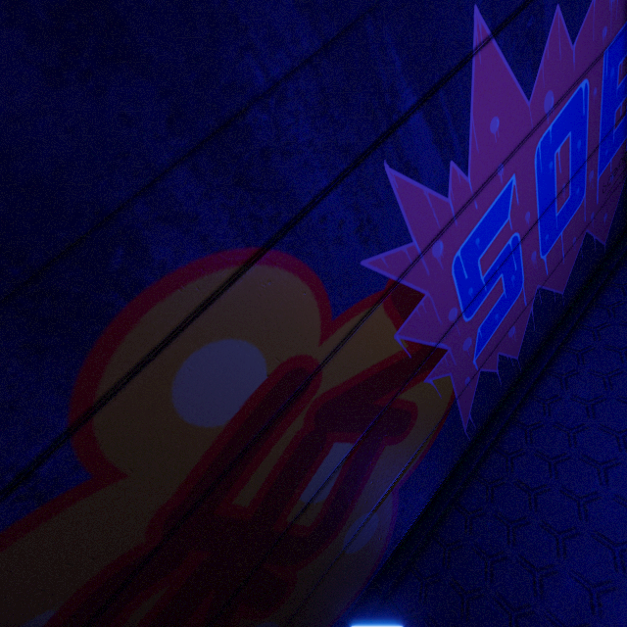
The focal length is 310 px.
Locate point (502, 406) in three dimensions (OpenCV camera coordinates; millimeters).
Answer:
(2362, 1159, 3926)

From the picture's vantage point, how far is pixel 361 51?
1680 millimetres

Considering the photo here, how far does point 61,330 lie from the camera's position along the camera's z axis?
4.28 ft

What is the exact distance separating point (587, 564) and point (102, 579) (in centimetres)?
382

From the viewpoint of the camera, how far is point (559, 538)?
9.76ft

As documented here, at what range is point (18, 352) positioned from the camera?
125cm

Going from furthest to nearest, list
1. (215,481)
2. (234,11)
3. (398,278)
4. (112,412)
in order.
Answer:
1. (398,278)
2. (215,481)
3. (112,412)
4. (234,11)

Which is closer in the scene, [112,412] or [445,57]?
[112,412]

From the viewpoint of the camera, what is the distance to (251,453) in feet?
6.62

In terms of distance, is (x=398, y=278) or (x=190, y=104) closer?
(x=190, y=104)

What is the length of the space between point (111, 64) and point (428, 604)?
15.3 feet

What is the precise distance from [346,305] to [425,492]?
2.67 m

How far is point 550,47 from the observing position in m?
2.53

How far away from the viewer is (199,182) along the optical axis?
1.43 m

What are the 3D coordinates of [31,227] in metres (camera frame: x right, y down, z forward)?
(-0.95, -0.29, 1.06)

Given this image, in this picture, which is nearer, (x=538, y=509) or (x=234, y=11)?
(x=234, y=11)

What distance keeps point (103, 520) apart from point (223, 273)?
1419 millimetres

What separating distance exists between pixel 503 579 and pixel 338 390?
2647mm

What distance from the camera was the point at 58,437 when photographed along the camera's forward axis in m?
1.41

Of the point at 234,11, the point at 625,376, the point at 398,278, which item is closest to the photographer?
the point at 234,11

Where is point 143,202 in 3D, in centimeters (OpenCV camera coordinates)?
(-72, -47, 134)

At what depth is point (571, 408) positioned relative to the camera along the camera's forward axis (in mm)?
3611

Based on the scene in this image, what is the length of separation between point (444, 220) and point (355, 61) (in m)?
1.25
